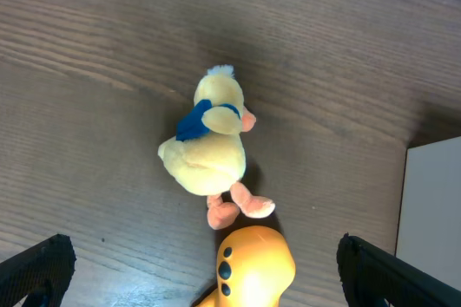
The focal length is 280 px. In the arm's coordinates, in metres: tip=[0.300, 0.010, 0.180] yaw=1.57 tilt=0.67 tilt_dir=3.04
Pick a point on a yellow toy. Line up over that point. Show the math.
Yellow toy: pixel (201, 154)
Going straight down, the gripper lands at: (185, 225)
Gap right in the image ~ 0.011 m
Gap up in the image ~ 0.059 m
Image right, in the arm's axes = (cos(yaw), sin(yaw)) = (cos(1.57), sin(1.57)) = (0.001, 1.000)
Image up, in the arm's axes = (-sin(yaw), cos(yaw)) = (-1.000, 0.001)
Move = gap right * image right + gap up * image up = 0.011 * (0.001, 1.000) + 0.059 * (-1.000, 0.001) = (-0.059, 0.011) m
Goal = tip + move = (0.300, 0.010) + (-0.059, 0.011) = (0.241, 0.021) m
Distance to move = sqrt((-0.059)**2 + 0.011**2) = 0.060 m
Lined up already (within 0.02 m)? 0.060 >= 0.02, so no
